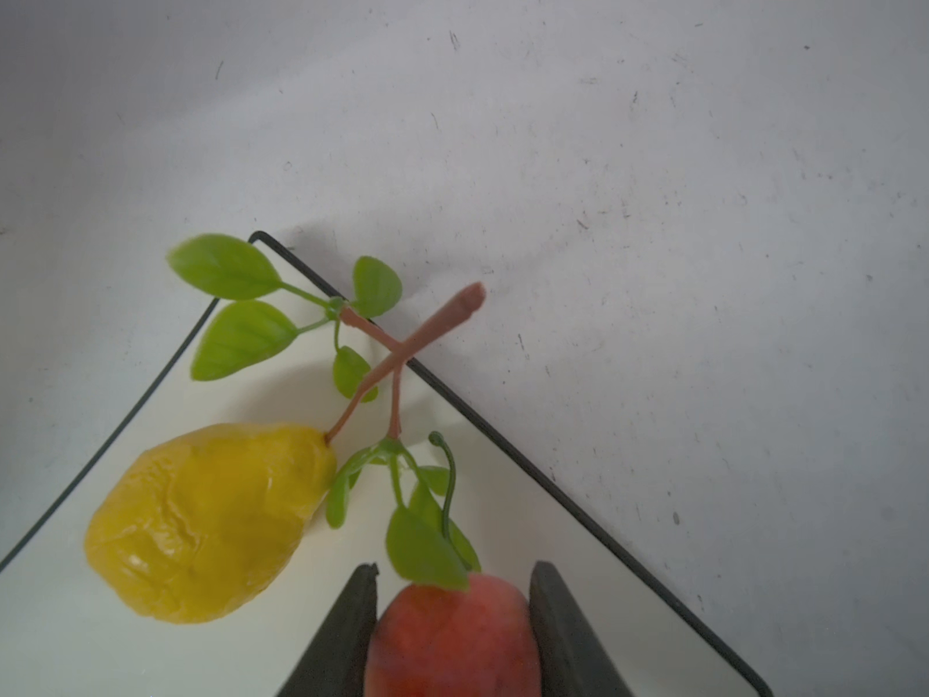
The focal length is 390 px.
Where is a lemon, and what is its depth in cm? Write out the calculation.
Location: (203, 516)
Edges: (144, 453), (283, 567)
Span in pixels = √((283 - 144)² + (567 - 453)²) = 180 px
Real span ≈ 4.9 cm
Distance = focal length · real span / span in pixels = 390 · 4.9 / 180 = 10.6 cm
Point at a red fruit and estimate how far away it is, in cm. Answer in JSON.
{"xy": [454, 645], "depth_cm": 7.2}
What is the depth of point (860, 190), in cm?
13.9
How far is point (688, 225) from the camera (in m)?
0.15
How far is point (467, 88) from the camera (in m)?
0.17
